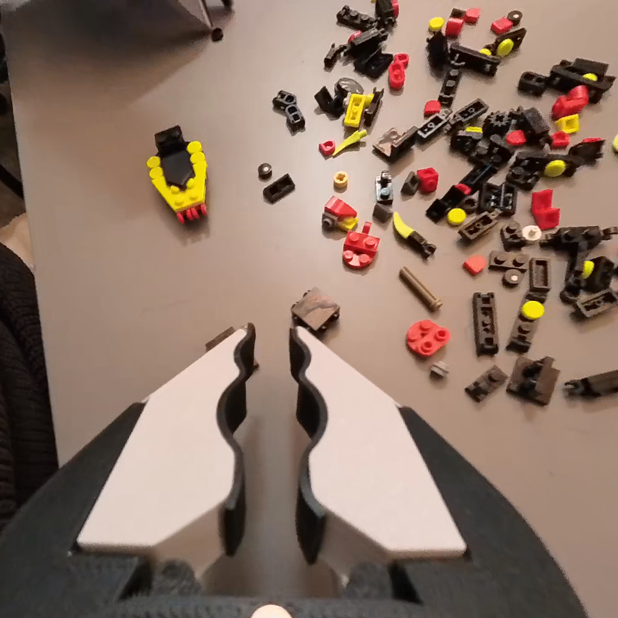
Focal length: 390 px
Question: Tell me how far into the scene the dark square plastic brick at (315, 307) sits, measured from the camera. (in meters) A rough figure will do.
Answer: 0.18

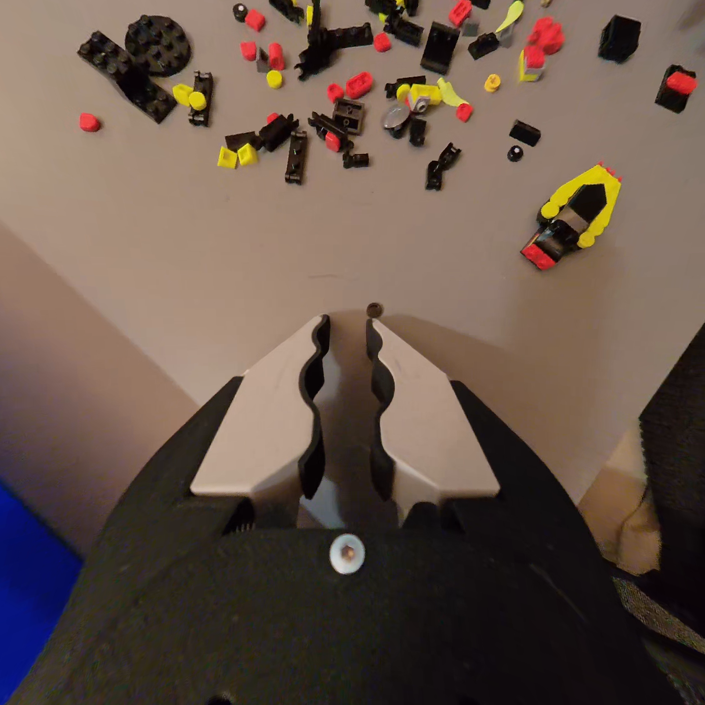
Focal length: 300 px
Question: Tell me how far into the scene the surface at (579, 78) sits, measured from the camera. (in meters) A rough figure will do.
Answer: 0.17

